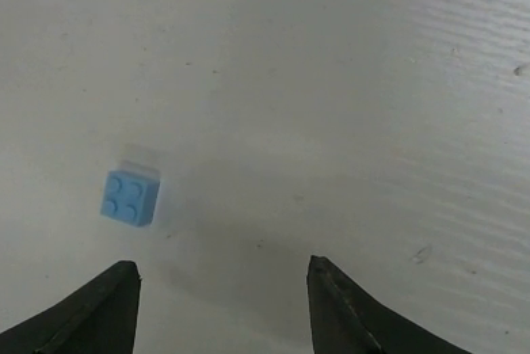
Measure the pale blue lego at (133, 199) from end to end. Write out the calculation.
Actual size ~ 1.8 cm
Edge pixels: (105, 193), (155, 204)
Apparent size = sqrt((155 - 105)**2 + (204 - 193)**2) = 51 px
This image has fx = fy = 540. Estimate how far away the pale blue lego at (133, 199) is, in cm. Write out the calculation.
Distance from the camera = focal length * actual size / apparent size = 540 * 1.8 / 51 = 19.1 cm
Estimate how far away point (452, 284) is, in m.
0.162
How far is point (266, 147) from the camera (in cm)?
17.6
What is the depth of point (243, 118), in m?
0.177
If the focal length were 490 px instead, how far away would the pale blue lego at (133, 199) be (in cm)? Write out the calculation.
Distance from the camera = focal length * actual size / apparent size = 490 * 1.8 / 51 = 17.3 cm
